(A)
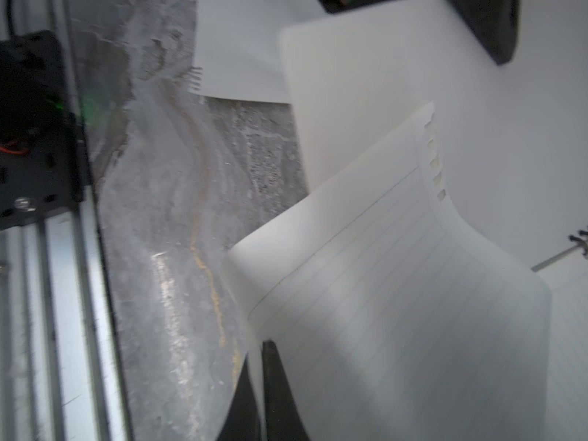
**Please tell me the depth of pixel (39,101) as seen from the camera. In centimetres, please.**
19.0

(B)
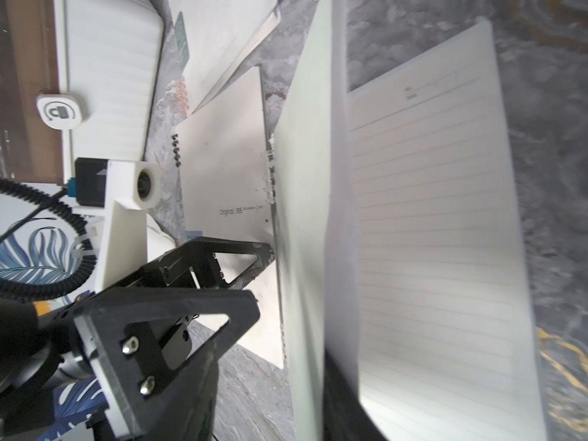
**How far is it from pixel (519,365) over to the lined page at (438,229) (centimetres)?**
6.5

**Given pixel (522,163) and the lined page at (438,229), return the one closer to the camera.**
pixel (522,163)

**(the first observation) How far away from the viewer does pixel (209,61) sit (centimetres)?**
24.9

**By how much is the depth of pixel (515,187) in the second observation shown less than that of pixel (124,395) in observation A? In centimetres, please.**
4.3

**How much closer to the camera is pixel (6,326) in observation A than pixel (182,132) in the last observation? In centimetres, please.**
18.1

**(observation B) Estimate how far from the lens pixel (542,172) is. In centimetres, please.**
11.6

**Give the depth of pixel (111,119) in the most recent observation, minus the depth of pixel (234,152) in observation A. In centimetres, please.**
16.7

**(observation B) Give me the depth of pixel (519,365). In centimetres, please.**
12.8

